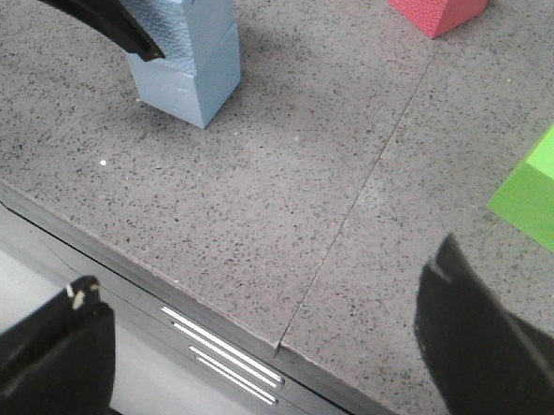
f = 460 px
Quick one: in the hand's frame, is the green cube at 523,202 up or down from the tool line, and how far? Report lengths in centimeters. 4.6 down
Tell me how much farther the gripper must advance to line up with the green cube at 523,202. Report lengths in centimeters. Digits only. 17.4
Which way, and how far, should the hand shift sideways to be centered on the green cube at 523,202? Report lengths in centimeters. 16.8 right
